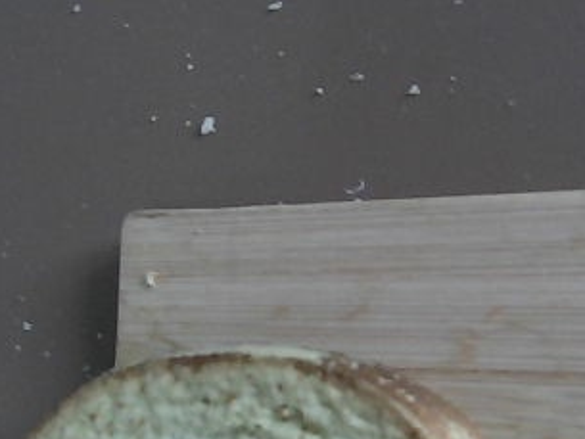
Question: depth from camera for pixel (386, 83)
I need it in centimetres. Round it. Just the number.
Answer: 23

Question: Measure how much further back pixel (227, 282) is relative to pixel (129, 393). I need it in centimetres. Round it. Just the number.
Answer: 6

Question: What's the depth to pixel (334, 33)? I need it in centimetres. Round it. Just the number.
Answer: 23

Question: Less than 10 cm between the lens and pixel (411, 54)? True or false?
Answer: false

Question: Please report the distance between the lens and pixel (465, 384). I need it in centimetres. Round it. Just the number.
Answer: 19

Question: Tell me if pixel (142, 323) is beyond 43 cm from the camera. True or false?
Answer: false

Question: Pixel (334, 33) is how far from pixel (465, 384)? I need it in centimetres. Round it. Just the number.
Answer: 10

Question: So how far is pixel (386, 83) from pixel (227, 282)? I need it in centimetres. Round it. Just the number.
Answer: 6

